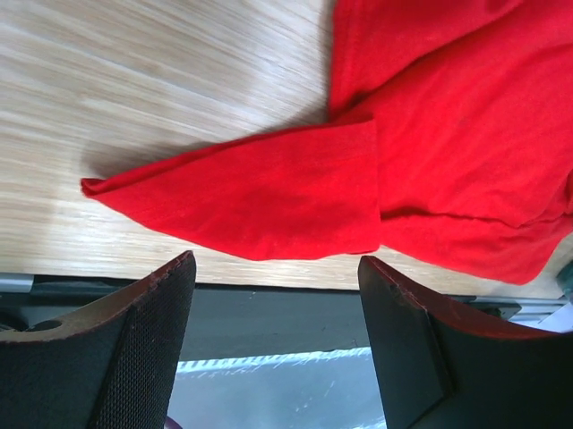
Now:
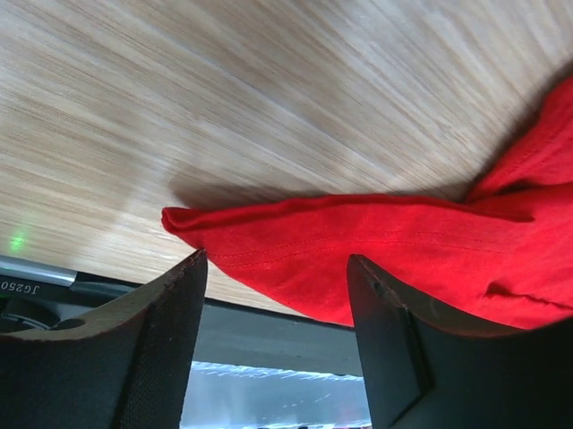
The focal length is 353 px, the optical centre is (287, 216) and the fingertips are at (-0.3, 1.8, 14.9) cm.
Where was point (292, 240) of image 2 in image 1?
[195, 187]
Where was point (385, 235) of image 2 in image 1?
[273, 167]
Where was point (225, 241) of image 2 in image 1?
[137, 197]
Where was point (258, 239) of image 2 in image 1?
[165, 190]
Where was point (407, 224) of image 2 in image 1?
[286, 153]
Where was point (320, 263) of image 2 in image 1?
[228, 203]
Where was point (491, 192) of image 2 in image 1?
[341, 109]
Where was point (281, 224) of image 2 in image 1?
[181, 175]
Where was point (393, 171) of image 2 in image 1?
[255, 110]
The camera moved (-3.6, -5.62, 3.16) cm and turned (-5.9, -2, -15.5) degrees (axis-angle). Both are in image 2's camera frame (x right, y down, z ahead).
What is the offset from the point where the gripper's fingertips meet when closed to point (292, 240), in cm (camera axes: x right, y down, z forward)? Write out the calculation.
Same point in image 1: (195, 187)
Lens distortion: small
Without the rotation = (195, 187) rotated by (5.9, 2, 15.5) degrees = (223, 129)
Parallax in y = 129 - 240 = -111 px
Pixels from centre = 129 - 216 = -87 px
Depth = (focal length × move down - pixels from centre × move ahead) / parallax = (353 × (-5.62) - (-87) × 3.16) / (-111) = (-1983.86 - (-274.92)) / (-111) = -1708.94 / (-111) = 15.4 cm
Right of the camera = (x - centre x) × depth / focal length = (292 - 287) × 15.4 / 353 = 0.2 cm
Down from the camera = (y - centre y) × depth / focal length = (240 - 216) × 15.4 / 353 = 1.0 cm
From the fingertips = (right, down, depth) - fingertips = (0.2, 1.0, 15.4) - (-0.3, 1.8, 14.9) = (0.5, -0.8, 0.5) cm
Would the fingertips close on that exact spot? maybe
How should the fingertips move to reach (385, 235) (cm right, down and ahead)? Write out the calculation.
Same point in image 1: (273, 167)
Lens distortion: small
Without the rotation = (273, 167) rotated by (5.9, 2, 15.5) degrees = (304, 129)
Parallax in y = 129 - 235 = -106 px
Pixels from centre = 129 - 216 = -87 px
Depth = (focal length × move down - pixels from centre × move ahead) / parallax = (353 × (-5.62) - (-87) × 3.16) / (-106) = (-1983.86 - (-274.92)) / (-106) = -1708.94 / (-106) = 16.1 cm
Right of the camera = (x - centre x) × depth / focal length = (385 - 287) × 16.1 / 353 = 4.5 cm
Down from the camera = (y - centre y) × depth / focal length = (235 - 216) × 16.1 / 353 = 0.9 cm
From the fingertips = (right, down, depth) - fingertips = (4.5, 0.9, 16.1) - (-0.3, 1.8, 14.9) = (4.8, -0.9, 1.2) cm
Would the fingertips close on that exact spot? maybe
